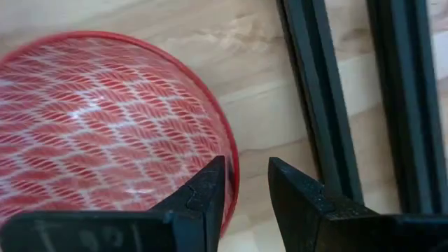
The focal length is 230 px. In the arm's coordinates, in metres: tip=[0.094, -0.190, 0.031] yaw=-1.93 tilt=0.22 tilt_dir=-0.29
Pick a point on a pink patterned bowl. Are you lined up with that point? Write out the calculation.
Pink patterned bowl: pixel (105, 126)
Going straight down, the gripper lands at: (241, 144)
Offset right in the image ≈ -0.086 m
Offset up in the image ≈ 0.014 m
Image right, in the arm's axes = (cos(yaw), sin(yaw)) = (cos(-1.93), sin(-1.93)) = (-0.352, -0.936)
Image up, in the arm's axes = (-sin(yaw), cos(yaw)) = (0.936, -0.352)
Move = offset right × image right + offset up × image up = -0.086 × (-0.352, -0.936) + 0.014 × (0.936, -0.352) = (0.043, 0.076) m
Goal = tip + move = (0.094, -0.190) + (0.043, 0.076) = (0.137, -0.114) m
Length of the move = √(0.043² + 0.076²) = 0.087 m
Lined up (within 0.02 m)? 0.087 ≥ 0.02, so no
